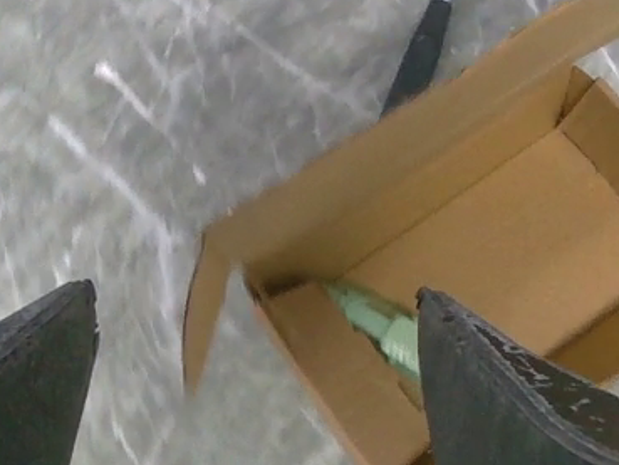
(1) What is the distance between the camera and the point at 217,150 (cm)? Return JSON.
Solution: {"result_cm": 37.8}
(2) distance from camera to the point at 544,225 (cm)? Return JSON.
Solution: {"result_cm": 35.7}
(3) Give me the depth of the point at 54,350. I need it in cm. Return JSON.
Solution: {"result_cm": 12.4}
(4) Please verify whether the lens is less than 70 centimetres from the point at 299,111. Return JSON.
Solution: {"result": true}
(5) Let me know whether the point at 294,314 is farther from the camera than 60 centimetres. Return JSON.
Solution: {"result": false}
